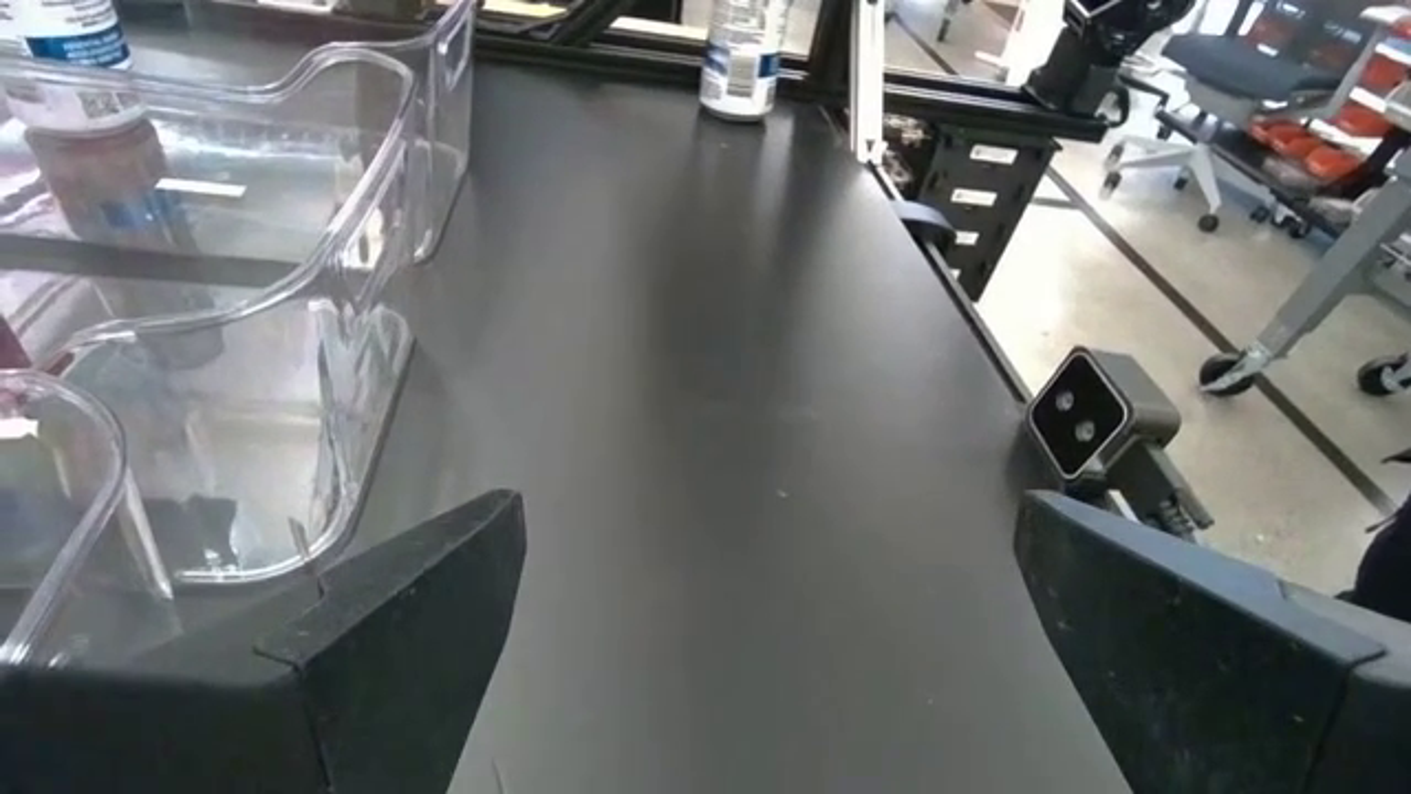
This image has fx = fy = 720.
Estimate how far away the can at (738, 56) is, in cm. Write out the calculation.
True size ≈ 5.7 cm
Edge pixels: (705, 51), (779, 63)
Apparent size = sqrt((779 - 705)^2 + (63 - 51)^2) = 75 px
Distance from the camera = focal length * true size / apparent size = 720 * 5.7 / 75 = 54.7 cm
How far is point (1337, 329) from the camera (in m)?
2.348
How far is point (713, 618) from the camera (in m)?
0.239
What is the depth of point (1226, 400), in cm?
190.9
